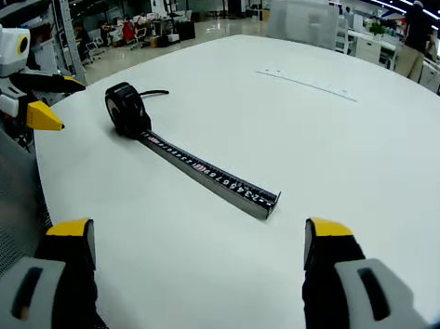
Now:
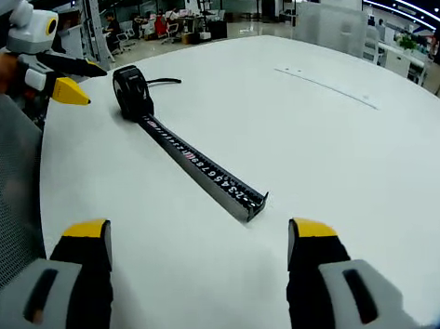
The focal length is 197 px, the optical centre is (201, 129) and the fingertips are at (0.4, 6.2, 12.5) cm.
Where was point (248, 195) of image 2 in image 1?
[263, 196]
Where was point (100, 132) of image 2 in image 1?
[98, 151]
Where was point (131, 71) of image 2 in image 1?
[125, 88]
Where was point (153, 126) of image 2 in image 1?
[155, 142]
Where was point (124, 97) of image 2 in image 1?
[119, 115]
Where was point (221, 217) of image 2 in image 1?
[239, 219]
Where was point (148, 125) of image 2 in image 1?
[149, 141]
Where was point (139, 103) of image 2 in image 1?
[135, 120]
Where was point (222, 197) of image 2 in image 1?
[239, 201]
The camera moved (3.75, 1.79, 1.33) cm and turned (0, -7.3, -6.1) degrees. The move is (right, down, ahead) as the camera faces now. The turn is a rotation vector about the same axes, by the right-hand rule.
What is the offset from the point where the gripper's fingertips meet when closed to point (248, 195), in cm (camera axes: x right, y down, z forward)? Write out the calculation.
Match in image 1: (263, 196)
Lens distortion: small
Corrected for the turn = (263, 196) rotated by (0, 7.3, 6.1) degrees = (284, 207)
Shift in x = 284 - 248 = 36 px
Pixels from centre = 284 - 201 = 83 px
Depth = (focal length * move right - pixels from centre * move ahead) / shift = (197 * 3.75 - 83 * 1.33) / 36 = (738.75 - 110.39) / 36 = 628.36 / 36 = 17.5 cm
Right of the camera: about 4.4 cm
Down from the camera: about 6.2 cm
From the fingertips = (right, down, depth) - fingertips = (4.4, 6.2, 17.5) - (0.4, 6.2, 12.5) = (4.0, 0.0, 5.0) cm
Would the fingertips close on that exact spot? no
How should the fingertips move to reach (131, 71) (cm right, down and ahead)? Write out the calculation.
Match in image 1: (125, 88)
Lens distortion: small
Corrected for the turn = (125, 88) rotated by (0, 7.3, 6.1) degrees = (157, 83)
Shift in x = 157 - 131 = 26 px
Pixels from centre = 157 - 201 = -44 px
Depth = (focal length * move right - pixels from centre * move ahead) / shift = (197 * 3.75 - (-44) * 1.33) / 26 = (738.75 - (-58.52)) / 26 = 797.27 / 26 = 30.7 cm
Right of the camera: about -11.8 cm
Down from the camera: about -9.9 cm
From the fingertips = (right, down, depth) - fingertips = (-11.8, -9.9, 30.7) - (0.4, 6.2, 12.5) = (-12.2, -16.1, 18.2) cm
Would the fingertips close on that exact spot? no
